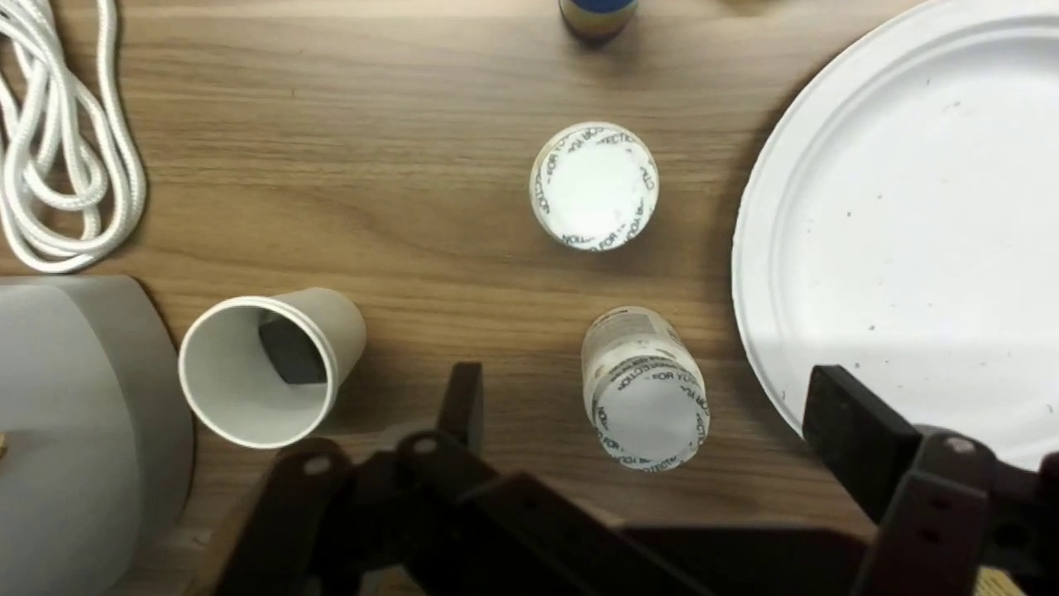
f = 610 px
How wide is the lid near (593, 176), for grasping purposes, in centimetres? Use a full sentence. The lid near (593, 176) has a width of 4.1 centimetres.
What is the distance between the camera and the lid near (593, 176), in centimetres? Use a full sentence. The depth at the lid near (593, 176) is 19.4 centimetres.
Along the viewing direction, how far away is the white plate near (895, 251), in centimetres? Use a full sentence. Judging by eye, the white plate near (895, 251) is 27.3 centimetres from the camera.
